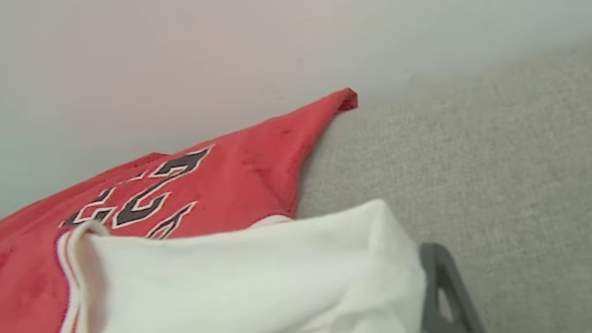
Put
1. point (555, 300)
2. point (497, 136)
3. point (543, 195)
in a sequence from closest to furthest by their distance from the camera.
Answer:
point (555, 300) → point (543, 195) → point (497, 136)

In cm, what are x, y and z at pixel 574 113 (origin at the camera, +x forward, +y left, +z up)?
(21.1, -12.8, 2.7)

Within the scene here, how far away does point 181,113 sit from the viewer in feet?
1.61

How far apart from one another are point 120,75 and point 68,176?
15.0 centimetres

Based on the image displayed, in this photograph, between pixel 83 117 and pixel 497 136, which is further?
pixel 83 117

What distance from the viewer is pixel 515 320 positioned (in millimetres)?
152

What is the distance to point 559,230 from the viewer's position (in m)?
0.17

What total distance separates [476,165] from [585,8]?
242 millimetres

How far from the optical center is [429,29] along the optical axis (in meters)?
0.40

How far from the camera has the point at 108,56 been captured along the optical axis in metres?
0.46

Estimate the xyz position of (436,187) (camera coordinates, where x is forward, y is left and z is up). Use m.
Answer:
(0.217, -0.063, -0.009)

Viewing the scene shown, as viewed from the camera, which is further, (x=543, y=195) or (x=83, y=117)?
(x=83, y=117)

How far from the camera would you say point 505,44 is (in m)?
0.39

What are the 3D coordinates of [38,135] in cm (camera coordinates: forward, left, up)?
(53.4, 23.8, 2.6)

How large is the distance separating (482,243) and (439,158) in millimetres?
60

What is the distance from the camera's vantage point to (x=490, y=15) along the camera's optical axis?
0.38m

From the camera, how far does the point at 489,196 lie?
19.8 centimetres

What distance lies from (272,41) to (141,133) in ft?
0.54

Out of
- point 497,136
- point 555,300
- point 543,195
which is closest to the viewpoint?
point 555,300

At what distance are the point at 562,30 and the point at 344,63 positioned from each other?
0.18m

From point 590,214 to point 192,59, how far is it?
0.36m

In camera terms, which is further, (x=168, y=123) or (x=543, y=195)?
(x=168, y=123)

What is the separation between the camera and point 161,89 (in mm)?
477
